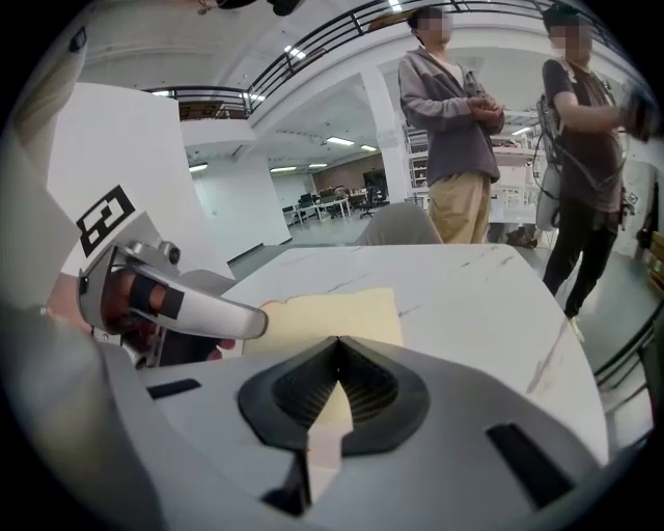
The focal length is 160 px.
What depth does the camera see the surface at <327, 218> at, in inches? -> ~205.3 in.
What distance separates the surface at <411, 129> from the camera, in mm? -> ~1474 mm.
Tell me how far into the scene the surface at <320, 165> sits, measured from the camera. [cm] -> ~488.5 cm.
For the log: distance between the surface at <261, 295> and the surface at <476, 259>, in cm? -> ~46.7 cm.
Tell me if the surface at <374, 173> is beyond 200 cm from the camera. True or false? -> True.
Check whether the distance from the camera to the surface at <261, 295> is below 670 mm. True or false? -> True.
